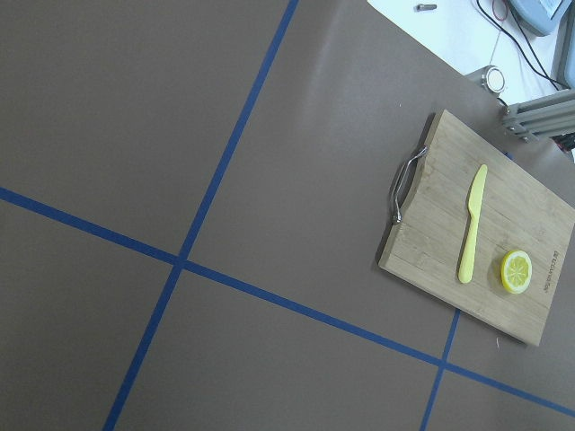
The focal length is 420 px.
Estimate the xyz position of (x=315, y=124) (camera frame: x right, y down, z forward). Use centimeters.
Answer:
(3.4, -11.5, 51.4)

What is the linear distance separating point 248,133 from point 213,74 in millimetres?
73

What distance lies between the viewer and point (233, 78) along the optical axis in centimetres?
47.1

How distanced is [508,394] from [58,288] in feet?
2.13

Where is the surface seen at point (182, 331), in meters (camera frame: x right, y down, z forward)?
(-0.112, 0.121, 0.445)

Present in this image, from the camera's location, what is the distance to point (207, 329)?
0.46 metres

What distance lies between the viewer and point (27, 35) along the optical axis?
1.277 ft

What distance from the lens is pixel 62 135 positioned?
15.76 inches

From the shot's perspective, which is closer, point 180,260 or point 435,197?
point 180,260

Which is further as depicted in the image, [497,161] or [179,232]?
[497,161]

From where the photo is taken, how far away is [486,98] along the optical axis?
0.63 meters

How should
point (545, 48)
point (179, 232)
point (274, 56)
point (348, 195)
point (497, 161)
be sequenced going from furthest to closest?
point (545, 48)
point (497, 161)
point (348, 195)
point (274, 56)
point (179, 232)

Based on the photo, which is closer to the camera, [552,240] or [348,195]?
[348,195]

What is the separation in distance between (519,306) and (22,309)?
2.141 feet

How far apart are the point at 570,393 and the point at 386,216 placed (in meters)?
0.49

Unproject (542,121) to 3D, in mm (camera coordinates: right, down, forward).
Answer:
(369, -140, 605)

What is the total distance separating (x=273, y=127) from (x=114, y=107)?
0.567 feet

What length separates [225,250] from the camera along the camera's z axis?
0.47m

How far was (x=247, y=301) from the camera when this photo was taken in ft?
1.56

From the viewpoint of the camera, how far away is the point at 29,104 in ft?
1.28

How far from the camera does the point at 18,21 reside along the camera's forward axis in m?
0.39

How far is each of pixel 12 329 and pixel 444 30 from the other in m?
0.76

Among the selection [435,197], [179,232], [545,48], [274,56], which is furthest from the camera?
[545,48]
